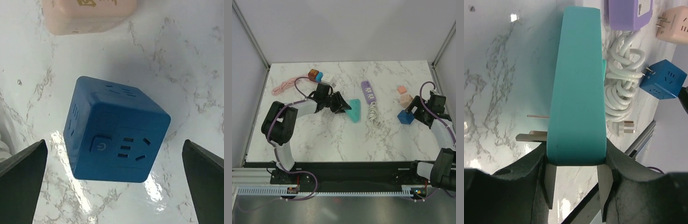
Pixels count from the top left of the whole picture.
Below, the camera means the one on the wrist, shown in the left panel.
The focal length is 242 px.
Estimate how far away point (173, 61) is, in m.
0.20
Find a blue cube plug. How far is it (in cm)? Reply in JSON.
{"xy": [115, 128], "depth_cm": 15.6}
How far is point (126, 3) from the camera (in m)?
0.16
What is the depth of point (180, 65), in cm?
20.1
